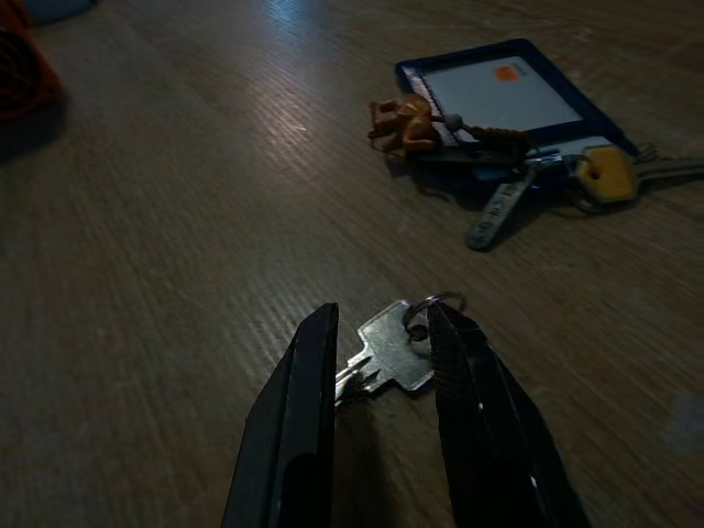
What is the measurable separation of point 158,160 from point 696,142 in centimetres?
25.1

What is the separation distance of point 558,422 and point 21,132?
0.320 m

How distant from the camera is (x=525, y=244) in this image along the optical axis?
158 millimetres

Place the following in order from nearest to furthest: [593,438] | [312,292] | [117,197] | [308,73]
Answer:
[593,438]
[312,292]
[117,197]
[308,73]

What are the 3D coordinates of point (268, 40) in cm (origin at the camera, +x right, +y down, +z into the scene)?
(-5.7, -16.1, 30.7)

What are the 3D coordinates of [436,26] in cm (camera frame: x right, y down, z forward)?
(5.8, -16.1, 29.0)

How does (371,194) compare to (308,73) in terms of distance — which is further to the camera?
(308,73)

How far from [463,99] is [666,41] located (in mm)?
133

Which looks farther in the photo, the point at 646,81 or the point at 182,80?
the point at 182,80

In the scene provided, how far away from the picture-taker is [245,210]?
7.46 inches

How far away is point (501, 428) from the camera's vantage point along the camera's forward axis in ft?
0.235

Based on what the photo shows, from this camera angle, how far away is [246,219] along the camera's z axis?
185 millimetres

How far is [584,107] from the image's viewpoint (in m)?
0.199

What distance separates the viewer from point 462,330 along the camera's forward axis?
0.297 feet

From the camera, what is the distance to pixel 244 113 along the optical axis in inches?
9.59

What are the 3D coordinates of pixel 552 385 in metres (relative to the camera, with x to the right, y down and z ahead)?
(0.057, 0.033, 0.122)

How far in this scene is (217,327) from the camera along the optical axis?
0.495 ft

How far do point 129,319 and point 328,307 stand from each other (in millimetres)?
93

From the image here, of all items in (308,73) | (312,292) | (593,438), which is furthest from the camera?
(308,73)

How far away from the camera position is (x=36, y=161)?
23.9cm

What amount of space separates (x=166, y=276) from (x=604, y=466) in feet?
0.508

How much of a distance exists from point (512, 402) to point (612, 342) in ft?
0.242
